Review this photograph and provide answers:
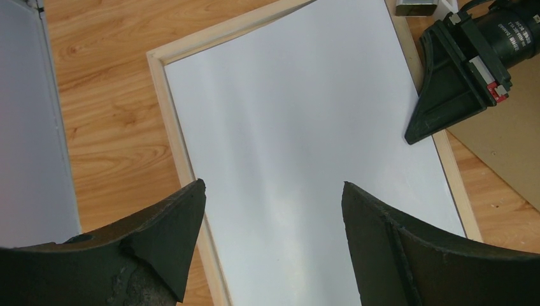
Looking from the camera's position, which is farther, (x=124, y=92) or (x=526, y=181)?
(x=124, y=92)

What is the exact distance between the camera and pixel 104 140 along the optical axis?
40.5cm

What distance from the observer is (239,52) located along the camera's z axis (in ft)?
1.252

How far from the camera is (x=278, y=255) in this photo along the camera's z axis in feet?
1.195

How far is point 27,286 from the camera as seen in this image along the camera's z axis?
0.149 feet

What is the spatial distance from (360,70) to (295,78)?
0.086 m

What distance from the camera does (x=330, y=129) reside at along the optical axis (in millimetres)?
362

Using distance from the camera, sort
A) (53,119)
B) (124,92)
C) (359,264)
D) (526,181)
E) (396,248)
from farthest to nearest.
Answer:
(53,119)
(124,92)
(526,181)
(359,264)
(396,248)

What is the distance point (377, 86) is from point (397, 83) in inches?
0.95

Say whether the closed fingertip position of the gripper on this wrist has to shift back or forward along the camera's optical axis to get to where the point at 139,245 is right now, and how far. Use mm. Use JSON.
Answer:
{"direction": "back", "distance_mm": 74}

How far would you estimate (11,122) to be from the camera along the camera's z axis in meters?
0.391

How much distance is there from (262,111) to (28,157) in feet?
1.160

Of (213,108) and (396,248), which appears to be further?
(213,108)

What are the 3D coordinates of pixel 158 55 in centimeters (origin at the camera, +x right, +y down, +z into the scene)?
(-16.3, -14.1, 38.5)

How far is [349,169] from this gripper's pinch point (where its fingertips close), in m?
0.230

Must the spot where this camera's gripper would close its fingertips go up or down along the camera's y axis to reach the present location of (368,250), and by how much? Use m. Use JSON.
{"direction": "down", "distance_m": 0.020}

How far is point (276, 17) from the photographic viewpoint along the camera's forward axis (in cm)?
38.1

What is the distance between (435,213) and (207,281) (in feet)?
1.018

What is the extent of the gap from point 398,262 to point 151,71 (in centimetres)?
39.7

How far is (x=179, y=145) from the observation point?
1.258ft

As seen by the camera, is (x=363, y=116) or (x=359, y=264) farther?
(x=363, y=116)

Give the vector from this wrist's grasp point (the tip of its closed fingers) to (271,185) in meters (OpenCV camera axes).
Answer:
(-0.003, 0.023, 0.220)

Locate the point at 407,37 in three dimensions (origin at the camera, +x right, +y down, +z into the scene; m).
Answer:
(0.169, -0.150, 0.347)

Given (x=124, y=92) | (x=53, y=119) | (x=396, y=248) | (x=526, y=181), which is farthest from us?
(x=53, y=119)

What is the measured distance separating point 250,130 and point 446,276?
0.330 m

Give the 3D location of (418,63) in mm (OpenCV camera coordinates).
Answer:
(180, -115, 342)

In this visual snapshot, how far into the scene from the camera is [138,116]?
1.310 feet
